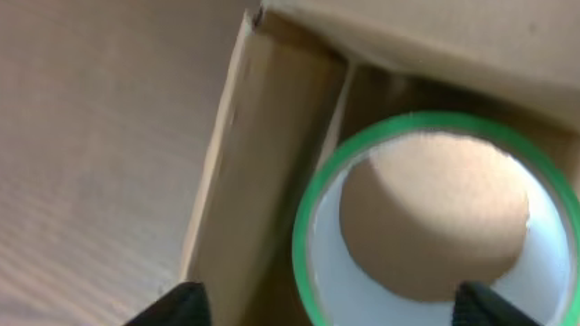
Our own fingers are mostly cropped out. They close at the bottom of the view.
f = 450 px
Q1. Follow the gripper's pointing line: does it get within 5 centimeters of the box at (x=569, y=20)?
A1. No

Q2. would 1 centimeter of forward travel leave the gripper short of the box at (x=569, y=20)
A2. Yes

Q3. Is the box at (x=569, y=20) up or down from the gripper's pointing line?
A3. Up

